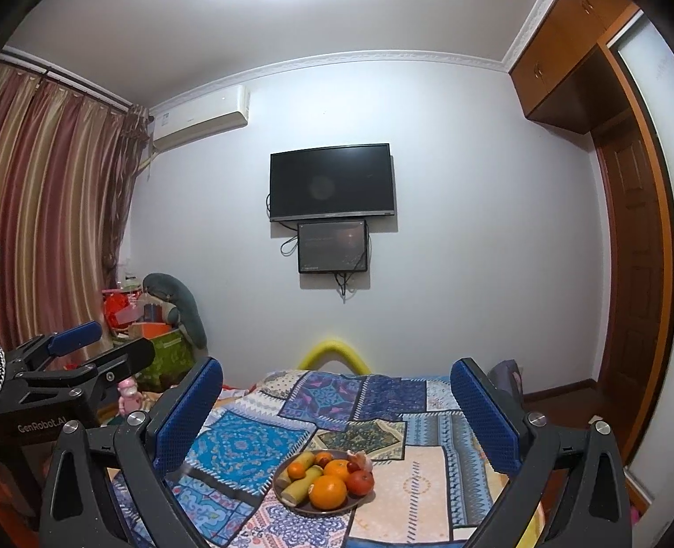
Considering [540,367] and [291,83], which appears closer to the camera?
[540,367]

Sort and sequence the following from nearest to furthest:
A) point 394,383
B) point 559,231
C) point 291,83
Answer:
point 394,383 < point 559,231 < point 291,83

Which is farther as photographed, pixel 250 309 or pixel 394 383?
pixel 250 309

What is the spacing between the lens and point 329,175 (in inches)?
59.63

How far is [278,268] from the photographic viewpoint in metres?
1.640

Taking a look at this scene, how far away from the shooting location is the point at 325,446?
1.878ft

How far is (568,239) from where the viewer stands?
1372 millimetres

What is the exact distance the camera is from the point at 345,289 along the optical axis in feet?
5.217

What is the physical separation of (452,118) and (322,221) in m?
1.108

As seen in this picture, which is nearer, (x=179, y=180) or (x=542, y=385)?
(x=542, y=385)

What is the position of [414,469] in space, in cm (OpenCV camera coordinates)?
(16.1, 39.9, 43.9)

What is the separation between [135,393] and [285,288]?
3.441 ft

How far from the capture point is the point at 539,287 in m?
1.417

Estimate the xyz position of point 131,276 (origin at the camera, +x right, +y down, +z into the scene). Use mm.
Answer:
(-1619, -1, 1713)

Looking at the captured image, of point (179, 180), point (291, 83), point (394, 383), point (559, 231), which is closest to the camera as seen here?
point (394, 383)

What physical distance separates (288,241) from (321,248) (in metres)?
0.236

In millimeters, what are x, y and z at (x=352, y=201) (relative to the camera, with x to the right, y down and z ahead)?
(84, -408, 1502)

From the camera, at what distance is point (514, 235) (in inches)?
56.54

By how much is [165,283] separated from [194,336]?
0.409 metres

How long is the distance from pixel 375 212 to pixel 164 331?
1.488 m

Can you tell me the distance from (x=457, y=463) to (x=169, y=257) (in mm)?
2052

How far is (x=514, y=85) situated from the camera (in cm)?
136.0

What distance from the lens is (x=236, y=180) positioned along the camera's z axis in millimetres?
1663
